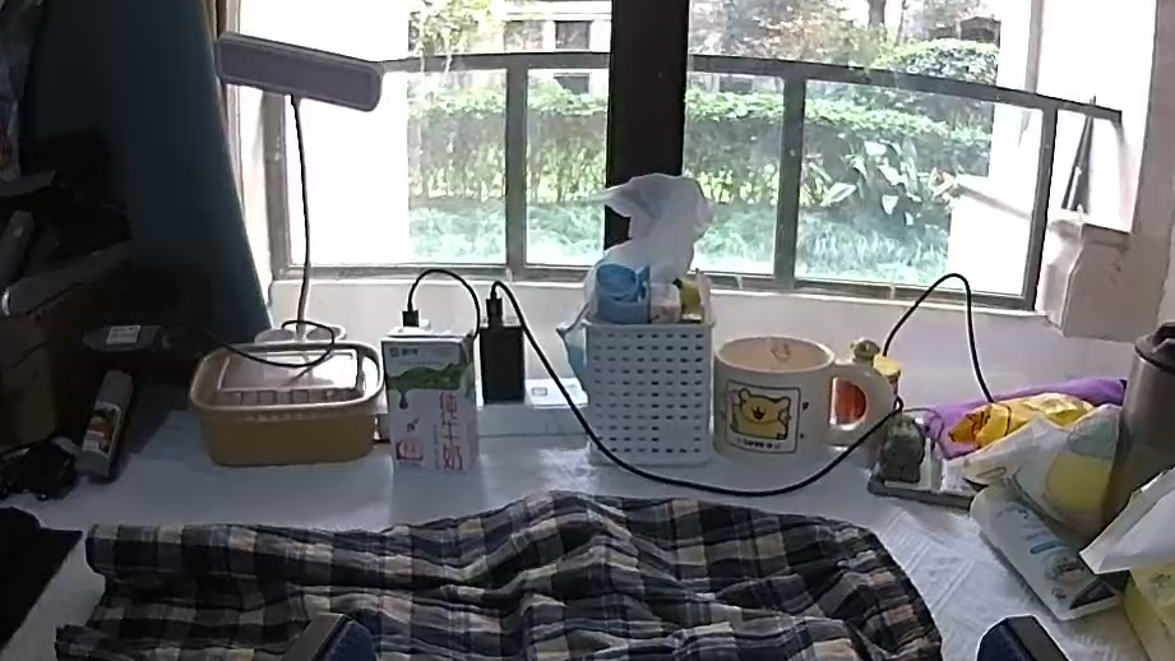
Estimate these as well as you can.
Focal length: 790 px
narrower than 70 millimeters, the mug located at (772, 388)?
no

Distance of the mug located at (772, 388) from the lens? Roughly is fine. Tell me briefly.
597 millimeters, roughly.

